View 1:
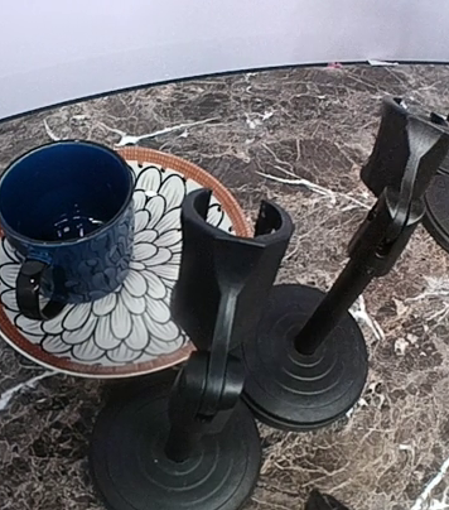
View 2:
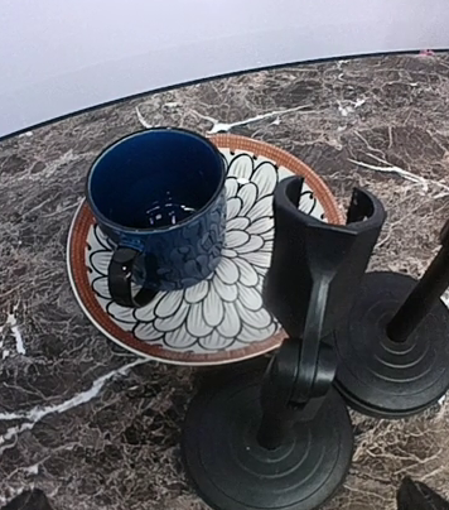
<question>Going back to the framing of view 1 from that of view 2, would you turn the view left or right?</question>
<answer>Right.</answer>
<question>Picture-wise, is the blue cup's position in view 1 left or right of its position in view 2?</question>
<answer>Left.</answer>
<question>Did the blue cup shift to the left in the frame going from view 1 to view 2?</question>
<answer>No.</answer>
